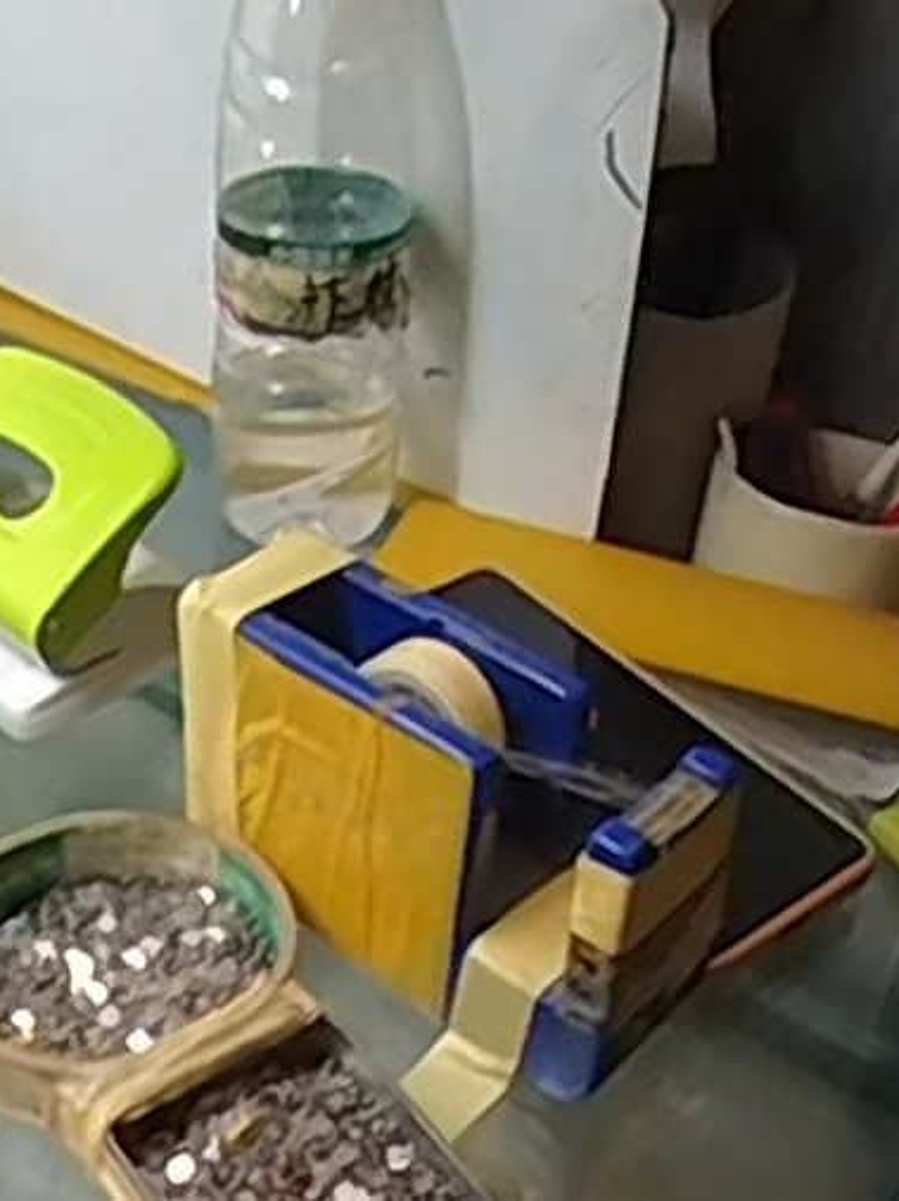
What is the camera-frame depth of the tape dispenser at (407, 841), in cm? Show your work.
Opposite edges: (261, 549), (642, 1041)
True size across the view: about 14.7 cm
Size in the image = sqrt((642 - 261)^2 + (1041 - 549)^2) = 622 px
Focal length: about 1720 px
Distance = focal length * true size / size in the image = 1720 * 14.7 / 622 = 40.6 cm
